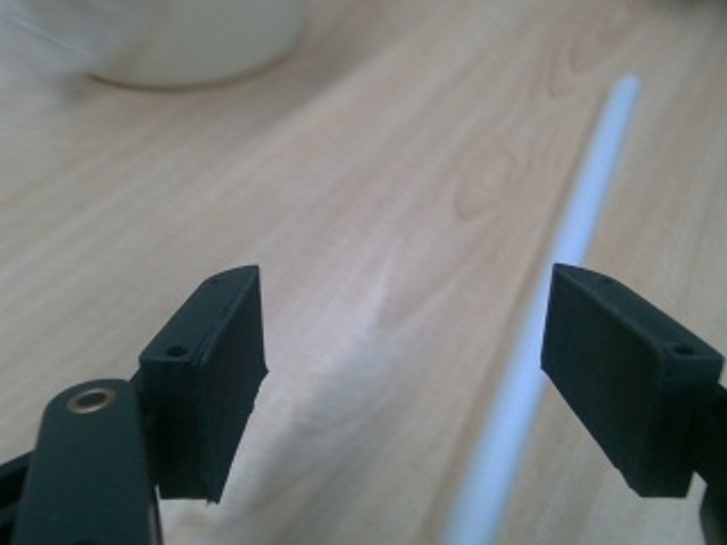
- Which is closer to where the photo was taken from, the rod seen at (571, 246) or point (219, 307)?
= point (219, 307)
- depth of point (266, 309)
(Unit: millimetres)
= 161
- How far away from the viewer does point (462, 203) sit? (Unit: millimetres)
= 197
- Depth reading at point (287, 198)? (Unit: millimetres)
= 188
